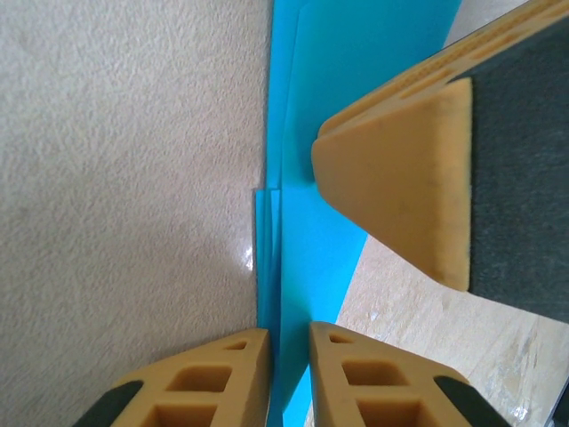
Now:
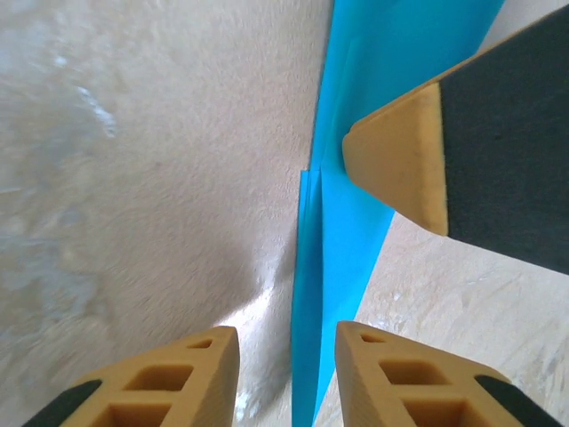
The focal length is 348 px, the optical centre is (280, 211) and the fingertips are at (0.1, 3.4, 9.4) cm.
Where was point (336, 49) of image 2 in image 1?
[284, 24]
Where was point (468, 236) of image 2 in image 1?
[496, 293]
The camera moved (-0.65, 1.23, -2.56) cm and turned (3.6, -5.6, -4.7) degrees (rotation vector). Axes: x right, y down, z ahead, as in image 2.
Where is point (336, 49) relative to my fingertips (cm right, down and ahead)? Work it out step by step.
In image 1: (284, 24)
Lens distortion: small
Corrected for the turn = (284, 24) rotated by (-3.6, 5.6, 4.7) degrees = (332, 52)
Disparity in x = 332 - 336 = -4 px, too small to triangulate
Depth ~ 10.7 cm
Right of the camera = (x - centre x) * depth / focal length = (336 - 280) * 10.7 / 348 = 1.7 cm
Down from the camera = (y - centre y) * depth / focal length = (49 - 211) * 10.7 / 348 = -5.0 cm
Offset = (right, down, depth) - fingertips = (1.7, -5.0, 10.7) - (0.1, 3.4, 9.4) = (1.6, -8.4, 1.3) cm
If I closed now, would that point be between the fingertips? no
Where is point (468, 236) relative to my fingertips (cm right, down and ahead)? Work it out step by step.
In image 1: (496, 293)
Lens distortion: small
Corrected for the turn = (496, 293) rotated by (-3.6, 5.6, 4.7) degrees = (542, 344)
Disparity in y = 344 - 236 = 108 px
Pixels from centre = 344 - 211 = 133 px
Depth = (focal length * move down - pixels from centre * move ahead) / disparity = (348 * 1.23 - 133 * (-2.56)) / 108 = (428.04 - (-340.48)) / 108 = 768.52 / 108 = 7.1 cm
Right of the camera = (x - centre x) * depth / focal length = (468 - 280) * 7.1 / 348 = 3.8 cm
Down from the camera = (y - centre y) * depth / focal length = (236 - 211) * 7.1 / 348 = 0.5 cm
Offset = (right, down, depth) - fingertips = (3.8, 0.5, 7.1) - (0.1, 3.4, 9.4) = (3.7, -2.9, -2.3) cm
If I closed now, would that point be between the fingertips? no
